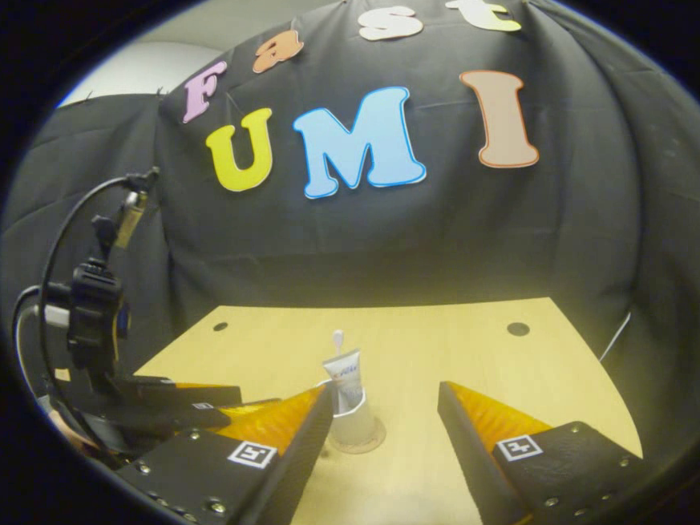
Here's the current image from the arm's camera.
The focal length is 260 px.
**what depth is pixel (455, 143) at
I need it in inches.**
20.4 inches

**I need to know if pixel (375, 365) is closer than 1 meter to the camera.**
yes

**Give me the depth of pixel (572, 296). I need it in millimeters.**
489 millimeters

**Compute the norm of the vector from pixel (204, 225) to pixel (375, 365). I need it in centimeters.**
87.7 centimeters

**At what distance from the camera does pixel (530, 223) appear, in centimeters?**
51.0 centimeters

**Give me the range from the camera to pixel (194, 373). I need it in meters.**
0.511 meters

